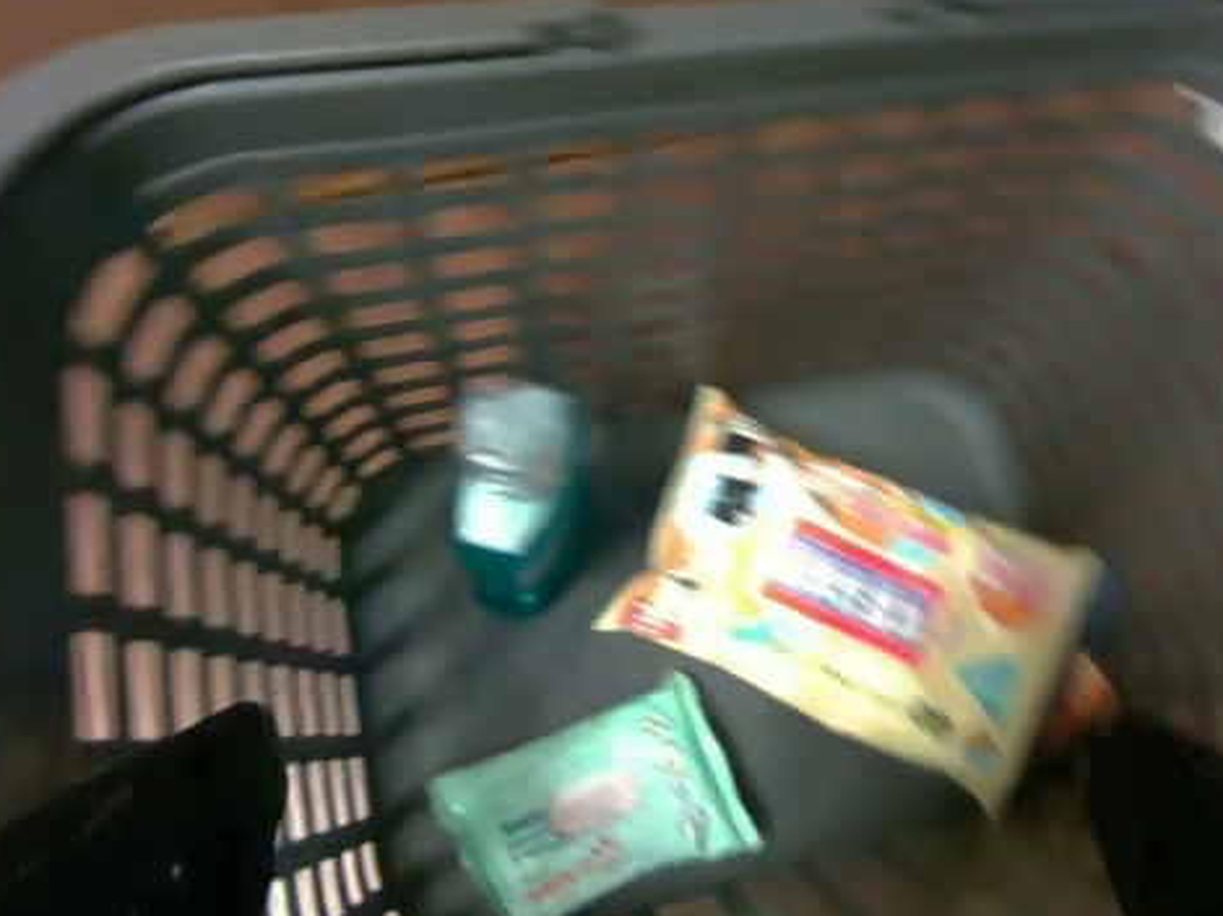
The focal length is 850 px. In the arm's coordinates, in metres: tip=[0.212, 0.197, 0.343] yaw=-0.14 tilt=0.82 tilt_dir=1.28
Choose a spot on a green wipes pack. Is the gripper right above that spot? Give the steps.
Green wipes pack: pixel (584, 808)
Where the gripper would land: (569, 766)
Offset right in the image ≈ 0.007 m
Offset up in the image ≈ -0.017 m
Image right, in the arm's axes = (cos(yaw), sin(yaw)) = (cos(-0.14), sin(-0.14)) = (0.990, -0.140)
Image up, in the arm's axes = (-sin(yaw), cos(yaw)) = (0.140, 0.990)
Move = offset right · image right + offset up · image up = 0.007 · (0.990, -0.140) + (-0.017) · (0.140, 0.990) = (0.005, -0.018) m
Goal = tip + move = (0.212, 0.197) + (0.005, -0.018) = (0.217, 0.179) m
Length of the move = √(0.005² + (-0.018)²) = 0.019 m
Lined up (within 0.02 m)? 0.019 < 0.02, so yes
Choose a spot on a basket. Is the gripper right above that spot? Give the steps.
Basket: pixel (128, 378)
Where the gripper would land: (569, 766)
Offset right in the image ≈ -0.138 m
Offset up in the image ≈ 0.102 m
Image right, in the arm's axes = (cos(yaw), sin(yaw)) = (cos(-0.14), sin(-0.14)) = (0.990, -0.140)
Image up, in the arm's axes = (-sin(yaw), cos(yaw)) = (0.140, 0.990)
Move = offset right · image right + offset up · image up = -0.138 · (0.990, -0.140) + 0.102 · (0.140, 0.990) = (-0.122, 0.120) m
Goal = tip + move = (0.212, 0.197) + (-0.122, 0.120) = (0.090, 0.317) m
Length of the move = √((-0.122)² + 0.120²) = 0.171 m
Lined up (within 0.02 m)? 0.171 ≥ 0.02, so no
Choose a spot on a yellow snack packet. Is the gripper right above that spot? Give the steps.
Yellow snack packet: pixel (854, 612)
Where the gripper would land: (569, 766)
Offset right in the image ≈ 0.129 m
Offset up in the image ≈ 0.069 m
Image right, in the arm's axes = (cos(yaw), sin(yaw)) = (cos(-0.14), sin(-0.14)) = (0.990, -0.140)
Image up, in the arm's axes = (-sin(yaw), cos(yaw)) = (0.140, 0.990)
Move = offset right · image right + offset up · image up = 0.129 · (0.990, -0.140) + 0.069 · (0.140, 0.990) = (0.137, 0.050) m
Goal = tip + move = (0.212, 0.197) + (0.137, 0.050) = (0.349, 0.247) m
Length of the move = √(0.137² + 0.050²) = 0.146 m
Lined up (within 0.02 m)? 0.146 ≥ 0.02, so no
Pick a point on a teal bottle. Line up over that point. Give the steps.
Teal bottle: pixel (524, 495)
Where the gripper would land: (569, 766)
Offset right in the image ≈ -0.024 m
Offset up in the image ≈ 0.087 m
Image right, in the arm's axes = (cos(yaw), sin(yaw)) = (cos(-0.14), sin(-0.14)) = (0.990, -0.140)
Image up, in the arm's axes = (-sin(yaw), cos(yaw)) = (0.140, 0.990)
Move = offset right · image right + offset up · image up = -0.024 · (0.990, -0.140) + 0.087 · (0.140, 0.990) = (-0.012, 0.089) m
Goal = tip + move = (0.212, 0.197) + (-0.012, 0.089) = (0.200, 0.286) m
Length of the move = √((-0.012)² + 0.089²) = 0.090 m
Lined up before the move (within 0.02 m)? 0.090 ≥ 0.02, so no
